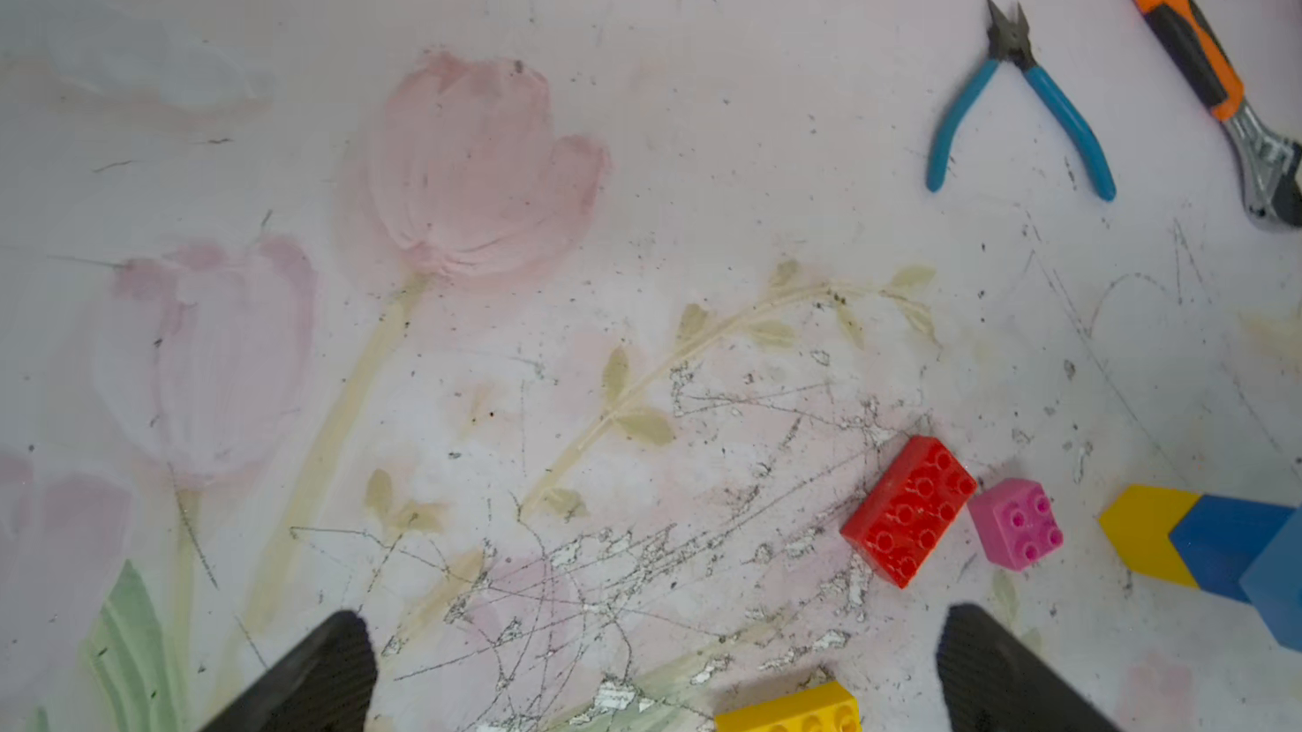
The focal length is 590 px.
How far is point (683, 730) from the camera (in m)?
0.27
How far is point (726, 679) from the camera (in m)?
0.28
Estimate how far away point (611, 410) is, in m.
0.28
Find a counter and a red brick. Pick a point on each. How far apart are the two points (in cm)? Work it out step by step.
Counter: at (647, 67), depth ≈ 30.9 cm
Red brick: at (907, 508), depth ≈ 28.3 cm
Difference in the image plane ≈ 24.2 cm
Depth difference = 30.9 - 28.3 = 2.6 cm
Total distance = √(difference in the image plane² + depth difference²) = √(24.2² + 2.6²) = 24.3 cm
